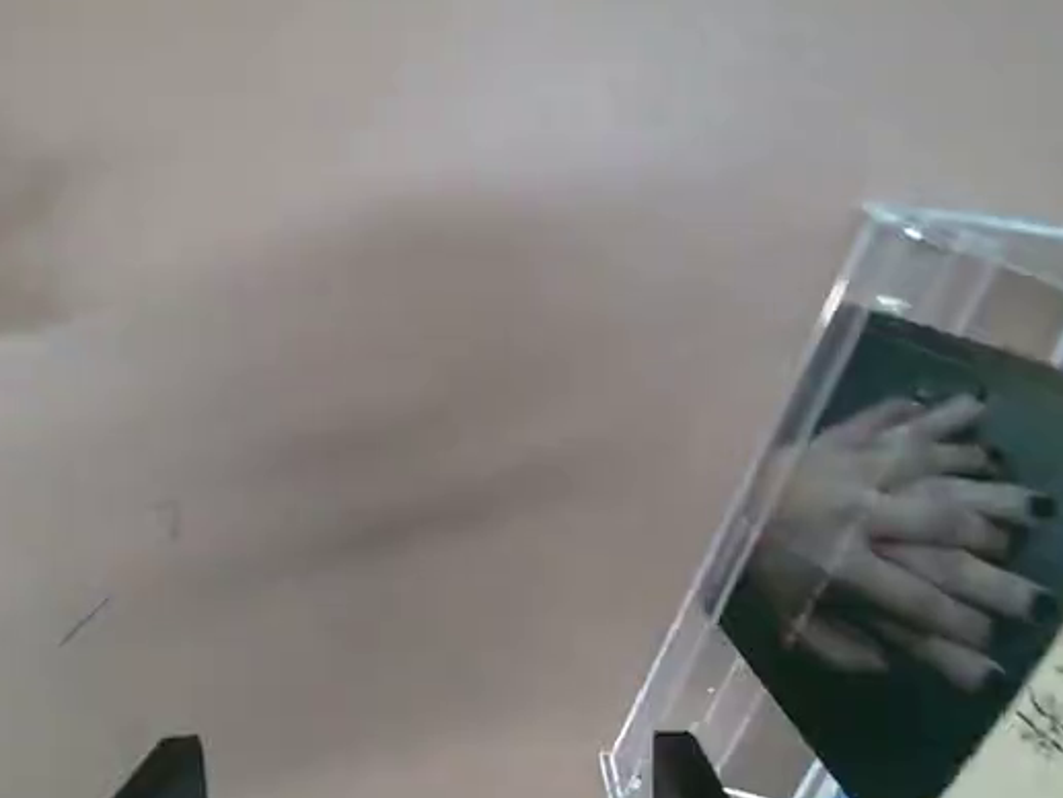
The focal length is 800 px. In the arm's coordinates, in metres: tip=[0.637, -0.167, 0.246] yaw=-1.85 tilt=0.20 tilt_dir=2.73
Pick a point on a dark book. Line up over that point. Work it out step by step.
Dark book: at (909, 562)
Where the gripper would land: (477, 423)
Offset right in the image: about 0.163 m
Offset up in the image: about -0.025 m
Image right, in the arm's axes = (cos(yaw), sin(yaw)) = (cos(-1.85), sin(-1.85)) = (-0.276, -0.961)
Image up, in the arm's axes = (-sin(yaw), cos(yaw)) = (0.961, -0.276)
Move = offset right * image right + offset up * image up = 0.163 * (-0.276, -0.961) + (-0.025) * (0.961, -0.276) = (-0.069, -0.150) m
Goal = tip + move = (0.637, -0.167) + (-0.069, -0.150) = (0.568, -0.317) m
Distance to move = sqrt((-0.069)^2 + (-0.150)^2) = 0.165 m
Already lined up (within 0.02 m)? 0.165 >= 0.02, so no
